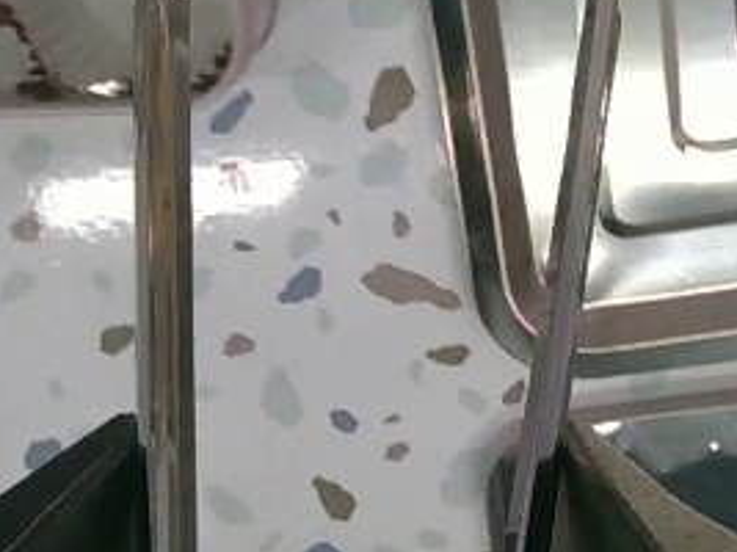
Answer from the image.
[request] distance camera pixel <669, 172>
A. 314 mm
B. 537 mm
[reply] A. 314 mm
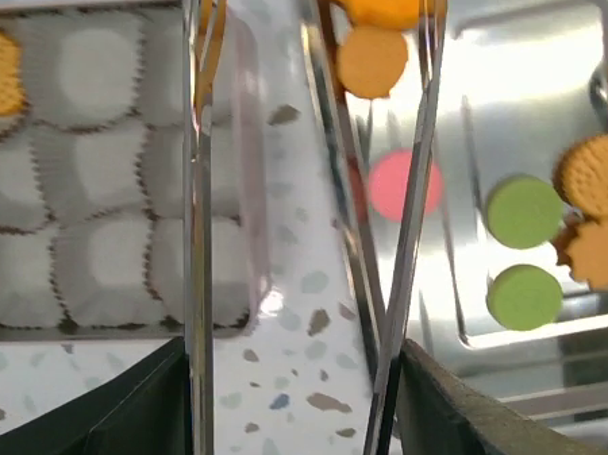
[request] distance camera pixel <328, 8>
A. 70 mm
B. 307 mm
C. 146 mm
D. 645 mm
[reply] B. 307 mm
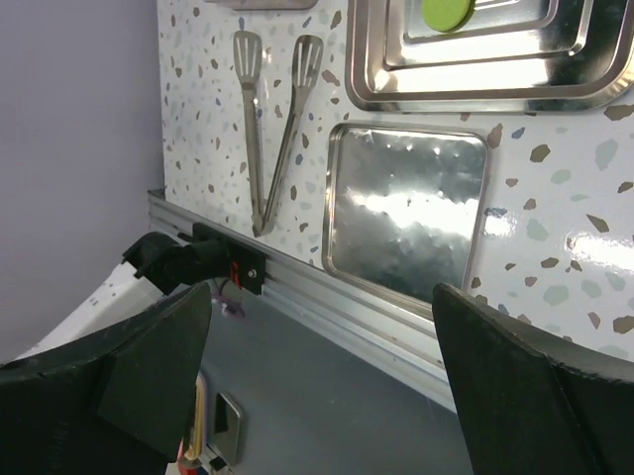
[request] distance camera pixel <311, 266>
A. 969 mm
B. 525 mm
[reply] B. 525 mm
